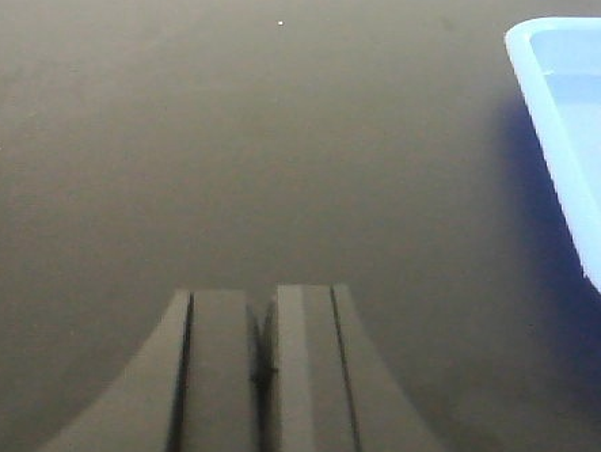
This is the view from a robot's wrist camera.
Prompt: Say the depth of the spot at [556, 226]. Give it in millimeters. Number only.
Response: 324

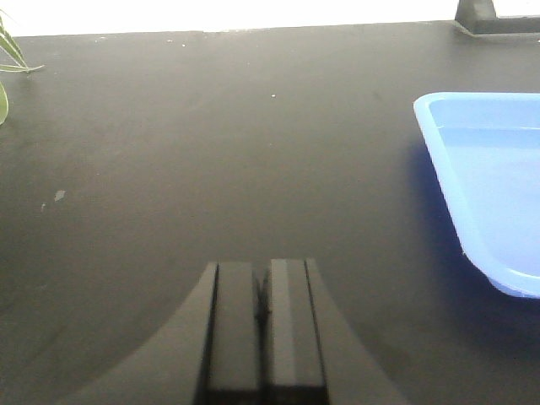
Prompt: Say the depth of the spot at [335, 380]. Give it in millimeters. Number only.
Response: 70

